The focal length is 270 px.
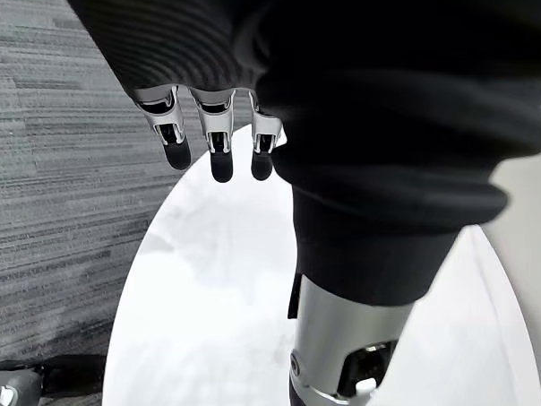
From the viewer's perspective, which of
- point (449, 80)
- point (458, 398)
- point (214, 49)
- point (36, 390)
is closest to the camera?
point (449, 80)

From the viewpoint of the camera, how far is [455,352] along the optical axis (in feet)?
1.278

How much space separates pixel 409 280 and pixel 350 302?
15mm

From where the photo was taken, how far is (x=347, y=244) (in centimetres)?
6.3

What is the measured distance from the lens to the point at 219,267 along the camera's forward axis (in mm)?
265

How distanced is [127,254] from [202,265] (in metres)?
0.492

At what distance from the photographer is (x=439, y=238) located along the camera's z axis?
0.060m

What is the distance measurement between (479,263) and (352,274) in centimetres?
57.6

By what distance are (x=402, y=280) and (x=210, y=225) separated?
0.233 meters

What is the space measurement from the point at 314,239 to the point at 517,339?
622 mm

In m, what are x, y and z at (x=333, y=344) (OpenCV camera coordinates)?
(0.018, 0.041, 0.077)

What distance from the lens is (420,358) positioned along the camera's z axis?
0.358 m

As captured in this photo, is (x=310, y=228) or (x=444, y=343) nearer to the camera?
(x=310, y=228)

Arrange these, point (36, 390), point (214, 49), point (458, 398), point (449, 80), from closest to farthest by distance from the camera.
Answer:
point (449, 80)
point (214, 49)
point (458, 398)
point (36, 390)

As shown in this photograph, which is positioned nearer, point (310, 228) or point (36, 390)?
point (310, 228)

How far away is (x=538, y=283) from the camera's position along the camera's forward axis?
1.803ft

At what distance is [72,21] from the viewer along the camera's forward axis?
770 mm

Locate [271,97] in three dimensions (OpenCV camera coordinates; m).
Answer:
(0.000, -0.024, 0.063)

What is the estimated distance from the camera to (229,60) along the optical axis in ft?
0.233

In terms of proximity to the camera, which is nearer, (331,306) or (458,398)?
(331,306)

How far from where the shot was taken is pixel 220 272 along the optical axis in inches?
10.39

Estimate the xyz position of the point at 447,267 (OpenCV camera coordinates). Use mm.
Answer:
(302, 110, 458)

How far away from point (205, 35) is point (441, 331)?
48.3 centimetres
